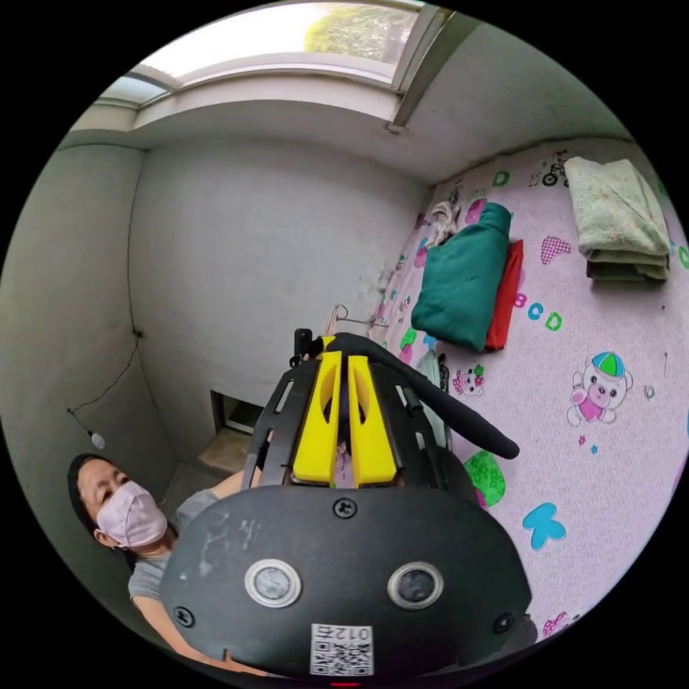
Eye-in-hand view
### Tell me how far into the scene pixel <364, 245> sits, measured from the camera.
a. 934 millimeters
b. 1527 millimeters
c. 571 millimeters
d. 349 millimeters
b. 1527 millimeters

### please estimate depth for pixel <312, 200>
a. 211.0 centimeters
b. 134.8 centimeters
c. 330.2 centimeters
b. 134.8 centimeters

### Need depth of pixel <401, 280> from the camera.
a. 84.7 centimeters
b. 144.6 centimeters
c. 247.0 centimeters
b. 144.6 centimeters

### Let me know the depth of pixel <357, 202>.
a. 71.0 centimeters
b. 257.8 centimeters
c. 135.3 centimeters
c. 135.3 centimeters

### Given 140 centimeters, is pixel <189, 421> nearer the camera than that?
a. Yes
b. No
b. No

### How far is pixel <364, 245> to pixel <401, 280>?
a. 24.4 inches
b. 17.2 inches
b. 17.2 inches

